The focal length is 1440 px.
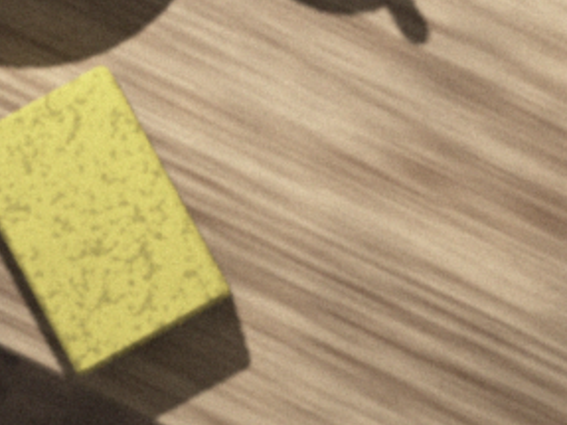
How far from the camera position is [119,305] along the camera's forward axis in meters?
0.535

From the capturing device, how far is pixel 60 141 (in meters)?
0.539

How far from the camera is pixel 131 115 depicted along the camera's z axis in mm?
541

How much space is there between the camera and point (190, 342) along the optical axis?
22.43 inches

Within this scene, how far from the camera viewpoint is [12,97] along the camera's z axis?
0.574 meters

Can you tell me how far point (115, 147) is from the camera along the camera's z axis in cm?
53.9

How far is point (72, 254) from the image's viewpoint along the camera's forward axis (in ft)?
1.760
